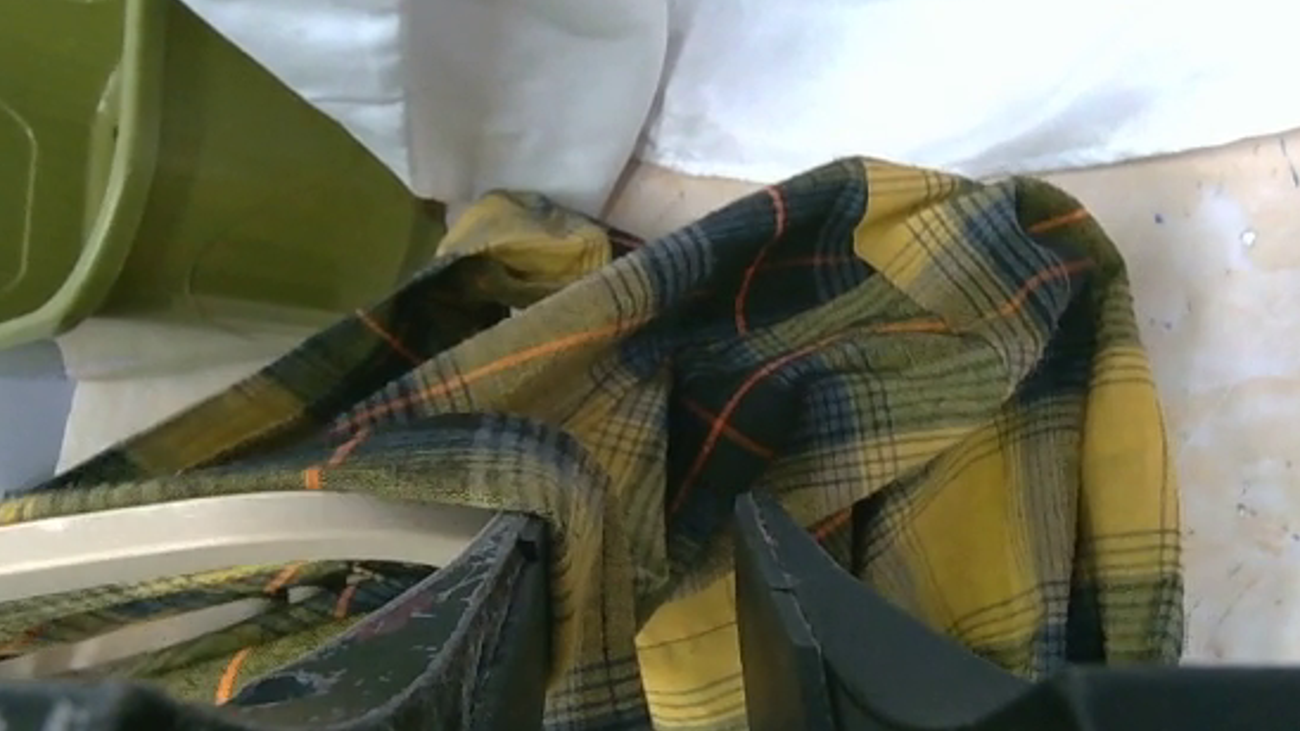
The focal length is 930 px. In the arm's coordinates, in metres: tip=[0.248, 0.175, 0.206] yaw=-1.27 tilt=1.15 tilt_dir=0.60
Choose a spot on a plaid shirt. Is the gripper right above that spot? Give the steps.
Plaid shirt: pixel (886, 345)
Spot straight below the gripper: (918, 532)
Offset right in the image ~ 0.010 m (measured parallel to the ground, though from here the point appears left of the landing spot)
Offset up in the image ~ 0.042 m
Image right, in the arm's axes = (cos(yaw), sin(yaw)) = (cos(-1.27), sin(-1.27)) = (0.296, -0.955)
Image up, in the arm's axes = (-sin(yaw), cos(yaw)) = (0.955, 0.296)
Move = offset right * image right + offset up * image up = 0.010 * (0.296, -0.955) + 0.042 * (0.955, 0.296) = (0.043, 0.003) m
Goal = tip + move = (0.248, 0.175) + (0.043, 0.003) = (0.291, 0.178) m
Length of the move = sqrt(0.043**2 + 0.003**2) = 0.043 m
Lined up (within 0.02 m)? 0.043 >= 0.02, so no
